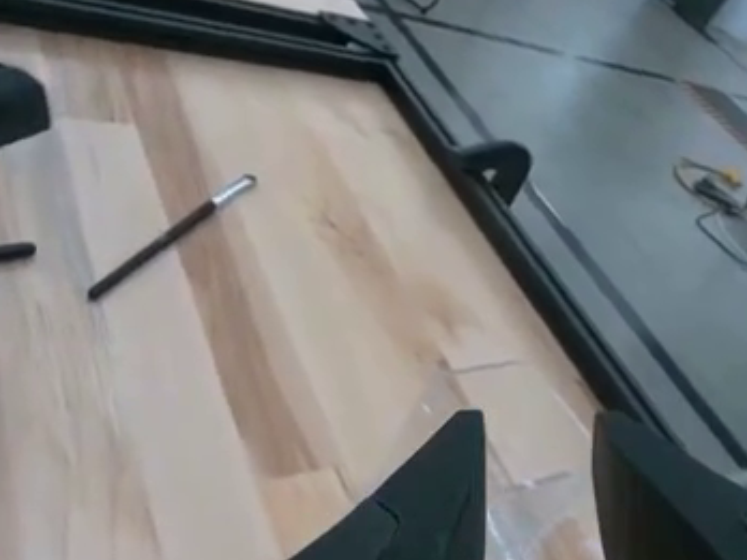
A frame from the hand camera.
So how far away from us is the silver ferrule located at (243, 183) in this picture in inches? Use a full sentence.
The z-distance from the camera to the silver ferrule located at (243, 183) is 17.4 inches.
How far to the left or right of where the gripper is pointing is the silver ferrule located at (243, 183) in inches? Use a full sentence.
Measured sideways from the fingers, the position of the silver ferrule located at (243, 183) is 6.1 inches to the left.
